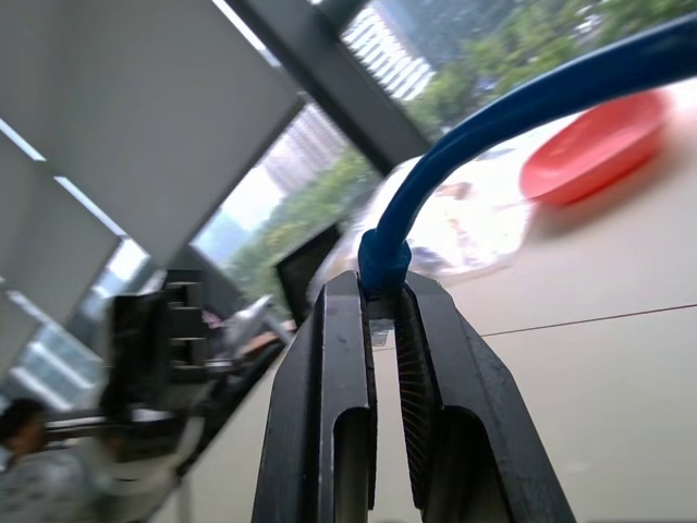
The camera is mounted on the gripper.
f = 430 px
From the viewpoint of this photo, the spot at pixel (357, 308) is 79 millimeters away.
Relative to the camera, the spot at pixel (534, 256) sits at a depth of 395 millimeters.
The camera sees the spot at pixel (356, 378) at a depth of 64 millimeters.
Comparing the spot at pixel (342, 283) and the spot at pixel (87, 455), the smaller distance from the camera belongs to the spot at pixel (342, 283).
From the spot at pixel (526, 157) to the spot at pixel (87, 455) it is 478 millimeters.
